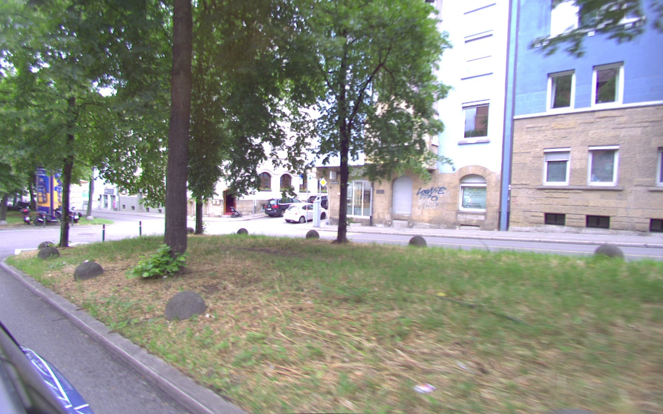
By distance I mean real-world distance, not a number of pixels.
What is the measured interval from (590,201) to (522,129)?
410cm

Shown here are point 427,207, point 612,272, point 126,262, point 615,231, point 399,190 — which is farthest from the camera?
point 399,190

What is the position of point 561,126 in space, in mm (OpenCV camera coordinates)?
(10146, -3346, 14878)

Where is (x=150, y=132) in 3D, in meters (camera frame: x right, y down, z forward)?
(-5.63, -2.30, 11.05)

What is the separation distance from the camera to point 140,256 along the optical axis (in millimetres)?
8815

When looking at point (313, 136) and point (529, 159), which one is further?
point (529, 159)

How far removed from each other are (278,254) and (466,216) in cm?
1235

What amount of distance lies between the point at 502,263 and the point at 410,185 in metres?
14.5

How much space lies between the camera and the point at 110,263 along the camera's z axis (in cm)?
840

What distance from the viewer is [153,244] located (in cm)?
1114

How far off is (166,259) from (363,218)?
604 inches

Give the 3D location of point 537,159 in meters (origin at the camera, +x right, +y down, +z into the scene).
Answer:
(9.53, -2.05, 15.53)

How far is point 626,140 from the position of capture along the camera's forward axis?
44.3 feet

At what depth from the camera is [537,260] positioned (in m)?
6.44

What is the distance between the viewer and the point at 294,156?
10.1 meters

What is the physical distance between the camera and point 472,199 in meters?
17.9

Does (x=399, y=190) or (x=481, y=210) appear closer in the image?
(x=481, y=210)

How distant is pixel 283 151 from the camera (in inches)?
392

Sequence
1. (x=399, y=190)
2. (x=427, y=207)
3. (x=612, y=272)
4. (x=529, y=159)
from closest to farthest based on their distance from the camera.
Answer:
(x=612, y=272) → (x=529, y=159) → (x=427, y=207) → (x=399, y=190)

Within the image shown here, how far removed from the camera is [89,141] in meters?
11.4

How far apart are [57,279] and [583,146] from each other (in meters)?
18.2

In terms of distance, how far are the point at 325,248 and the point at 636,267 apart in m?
6.08
